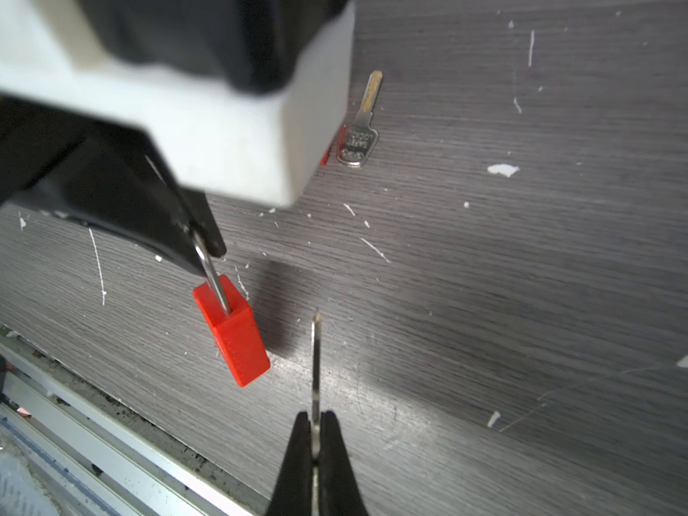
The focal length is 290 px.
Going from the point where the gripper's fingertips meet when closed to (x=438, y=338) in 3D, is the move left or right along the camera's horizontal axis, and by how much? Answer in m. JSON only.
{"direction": "right", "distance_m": 0.059}

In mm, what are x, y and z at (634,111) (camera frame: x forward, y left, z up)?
(142, -127, 61)

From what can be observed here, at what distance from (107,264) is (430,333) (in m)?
0.26

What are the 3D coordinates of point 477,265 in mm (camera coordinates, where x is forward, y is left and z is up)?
(154, -67, -3)

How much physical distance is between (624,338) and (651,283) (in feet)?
0.08

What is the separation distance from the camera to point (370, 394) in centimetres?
16.4

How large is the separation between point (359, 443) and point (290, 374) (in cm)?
5.4

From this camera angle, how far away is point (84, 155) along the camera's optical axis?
0.246ft

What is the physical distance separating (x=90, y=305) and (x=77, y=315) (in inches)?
0.74

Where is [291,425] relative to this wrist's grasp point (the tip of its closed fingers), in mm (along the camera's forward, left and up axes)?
(82, 22, -46)

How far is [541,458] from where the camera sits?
14.3cm

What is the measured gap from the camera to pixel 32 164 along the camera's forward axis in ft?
0.21

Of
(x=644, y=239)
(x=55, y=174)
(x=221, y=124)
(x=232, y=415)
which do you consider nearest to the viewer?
(x=221, y=124)

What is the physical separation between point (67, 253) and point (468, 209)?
1.067 ft

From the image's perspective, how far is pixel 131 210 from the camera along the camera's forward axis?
3.62 inches

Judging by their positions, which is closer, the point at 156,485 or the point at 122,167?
the point at 122,167

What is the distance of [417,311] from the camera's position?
0.16 metres

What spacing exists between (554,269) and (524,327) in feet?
0.10

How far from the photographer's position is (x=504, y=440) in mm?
147

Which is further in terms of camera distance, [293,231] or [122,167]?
[293,231]

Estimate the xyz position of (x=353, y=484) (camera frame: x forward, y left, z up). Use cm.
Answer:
(6.6, -0.2, -4.8)

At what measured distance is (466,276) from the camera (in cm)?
15.5

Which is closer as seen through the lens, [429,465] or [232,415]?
[429,465]

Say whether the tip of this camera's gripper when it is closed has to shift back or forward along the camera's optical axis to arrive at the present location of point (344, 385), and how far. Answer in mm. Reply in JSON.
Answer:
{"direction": "forward", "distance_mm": 74}

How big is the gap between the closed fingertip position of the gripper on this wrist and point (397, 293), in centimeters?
8.7

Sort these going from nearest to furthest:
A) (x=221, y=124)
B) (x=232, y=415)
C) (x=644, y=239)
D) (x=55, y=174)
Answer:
(x=221, y=124) → (x=55, y=174) → (x=644, y=239) → (x=232, y=415)

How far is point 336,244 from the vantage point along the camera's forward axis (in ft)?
0.57
